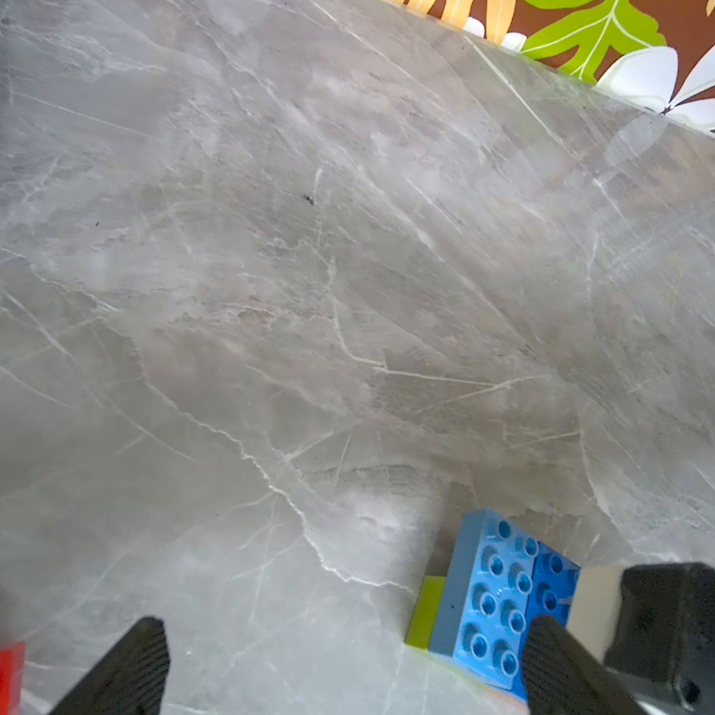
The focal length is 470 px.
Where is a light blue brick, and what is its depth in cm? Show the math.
Pixel: (479, 633)
Edge pixels: (445, 586), (526, 606)
Size in pixels = √((526 − 445)² + (606 − 586)²) = 83 px
Actual size ≈ 3.6 cm
Depth = focal length × actual size ÷ size in pixels = 470 × 3.6 ÷ 83 = 20.4 cm
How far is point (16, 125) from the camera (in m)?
0.22
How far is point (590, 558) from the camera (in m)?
0.28
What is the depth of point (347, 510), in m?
0.23
